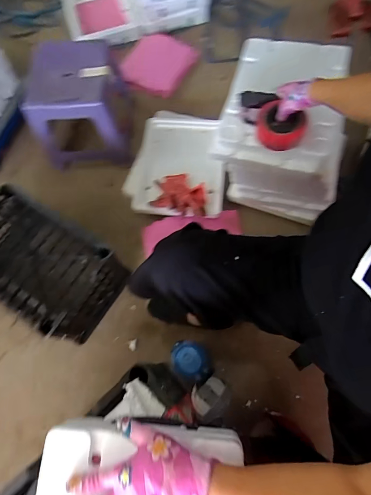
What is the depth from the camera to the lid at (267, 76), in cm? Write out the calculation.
Edges: (219, 121), (344, 121)
True size parallel to the image plane ≈ 31.0 cm
Apparent size = 344 - 219 = 125 px
Focal length ≈ 310 px
Depth = focal length · true size / apparent size = 310 · 31.0 / 125 = 76.9 cm
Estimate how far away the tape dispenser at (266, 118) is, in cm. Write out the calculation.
Edges: (242, 118), (307, 118)
True size parallel to the image plane ≈ 14.8 cm
Apparent size = 307 - 242 = 65 px
Depth = focal length · true size / apparent size = 310 · 14.8 / 65 = 70.6 cm
